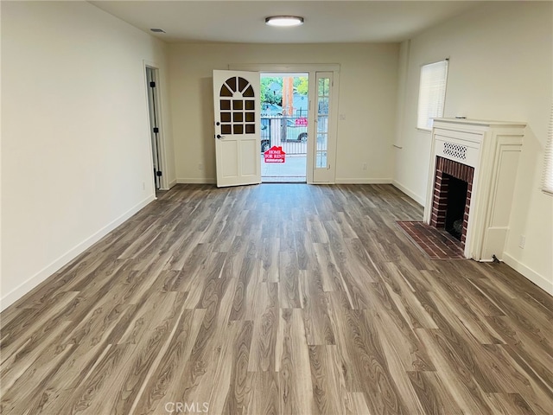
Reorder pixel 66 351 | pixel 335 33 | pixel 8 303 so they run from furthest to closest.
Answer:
pixel 335 33
pixel 8 303
pixel 66 351

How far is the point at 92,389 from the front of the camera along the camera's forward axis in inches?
78.9

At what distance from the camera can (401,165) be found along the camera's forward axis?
679 cm

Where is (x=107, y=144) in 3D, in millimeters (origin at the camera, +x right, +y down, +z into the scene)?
(-1976, -733, 4477)

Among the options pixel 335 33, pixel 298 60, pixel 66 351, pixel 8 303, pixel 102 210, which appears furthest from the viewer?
pixel 298 60

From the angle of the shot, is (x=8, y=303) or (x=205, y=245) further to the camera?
(x=205, y=245)

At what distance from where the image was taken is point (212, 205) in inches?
227

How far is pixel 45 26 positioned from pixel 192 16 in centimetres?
177

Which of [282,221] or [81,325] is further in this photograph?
[282,221]

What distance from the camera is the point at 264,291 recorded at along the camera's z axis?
10.1 ft

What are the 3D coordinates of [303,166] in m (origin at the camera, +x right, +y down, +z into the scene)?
(0.69, -1.05, 9.75)

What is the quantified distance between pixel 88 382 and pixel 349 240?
9.50 ft

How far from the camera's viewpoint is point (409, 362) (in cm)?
222

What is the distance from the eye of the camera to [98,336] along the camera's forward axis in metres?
2.46

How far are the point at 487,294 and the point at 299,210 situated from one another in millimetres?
2860

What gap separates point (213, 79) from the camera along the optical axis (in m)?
6.52

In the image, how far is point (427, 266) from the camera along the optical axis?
11.6 feet

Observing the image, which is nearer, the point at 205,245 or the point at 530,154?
the point at 530,154

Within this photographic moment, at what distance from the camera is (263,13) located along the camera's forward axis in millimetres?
4414

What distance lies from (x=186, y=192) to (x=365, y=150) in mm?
3380

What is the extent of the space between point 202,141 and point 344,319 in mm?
5281

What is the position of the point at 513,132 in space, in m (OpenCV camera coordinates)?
(2.08, -0.66, 3.36)

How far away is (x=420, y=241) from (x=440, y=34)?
2.96 m
